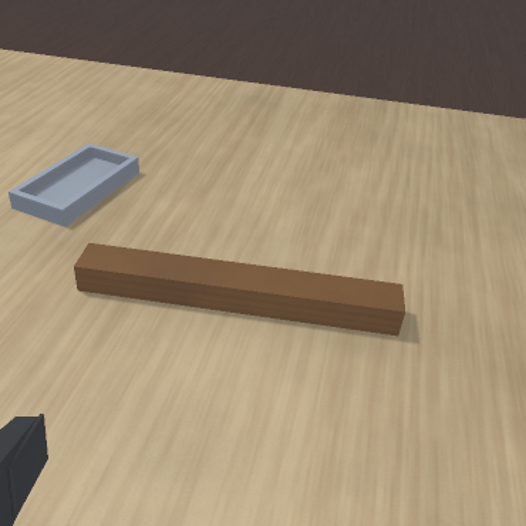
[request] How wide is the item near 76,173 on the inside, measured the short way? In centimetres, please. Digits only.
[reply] 3.4
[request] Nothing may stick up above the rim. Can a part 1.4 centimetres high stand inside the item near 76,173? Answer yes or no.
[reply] No.
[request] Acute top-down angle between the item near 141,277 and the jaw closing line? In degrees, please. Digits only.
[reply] 8
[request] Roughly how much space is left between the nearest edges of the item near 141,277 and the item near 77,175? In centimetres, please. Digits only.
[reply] 4.5
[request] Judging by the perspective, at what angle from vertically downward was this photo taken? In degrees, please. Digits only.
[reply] 53
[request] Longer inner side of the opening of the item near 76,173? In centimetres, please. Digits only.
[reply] 7.2
